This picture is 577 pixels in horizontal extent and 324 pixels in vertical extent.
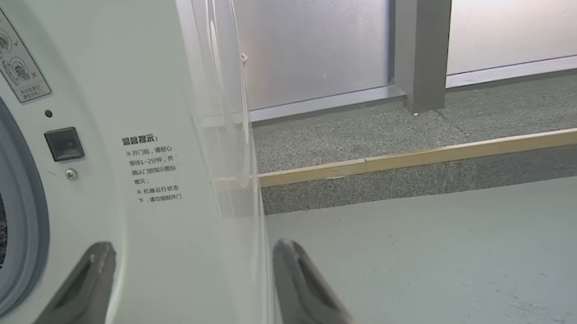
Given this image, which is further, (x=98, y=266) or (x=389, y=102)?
(x=389, y=102)

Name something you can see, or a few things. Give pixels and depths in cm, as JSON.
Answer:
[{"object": "raised floor ledge", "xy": [492, 148], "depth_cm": 100.4}]

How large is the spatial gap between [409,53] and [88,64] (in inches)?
41.56

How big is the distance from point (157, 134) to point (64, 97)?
0.07 m

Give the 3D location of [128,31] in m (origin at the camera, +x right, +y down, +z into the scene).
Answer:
(-0.084, -0.070, 0.205)

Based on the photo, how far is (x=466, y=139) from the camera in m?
1.02

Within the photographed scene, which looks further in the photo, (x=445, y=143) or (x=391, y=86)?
(x=391, y=86)

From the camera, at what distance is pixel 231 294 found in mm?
290

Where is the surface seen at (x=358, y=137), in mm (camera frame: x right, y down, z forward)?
(168, -61, 1093)

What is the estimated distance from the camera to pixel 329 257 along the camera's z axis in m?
0.88

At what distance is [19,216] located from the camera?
0.26m

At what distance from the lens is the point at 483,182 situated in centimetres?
104.7

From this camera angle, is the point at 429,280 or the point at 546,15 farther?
the point at 546,15

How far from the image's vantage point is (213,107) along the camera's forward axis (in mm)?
277

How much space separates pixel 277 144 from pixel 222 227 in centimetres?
84.7

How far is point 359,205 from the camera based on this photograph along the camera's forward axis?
104.8cm

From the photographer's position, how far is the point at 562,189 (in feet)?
3.39

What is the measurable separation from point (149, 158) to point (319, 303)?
0.18m
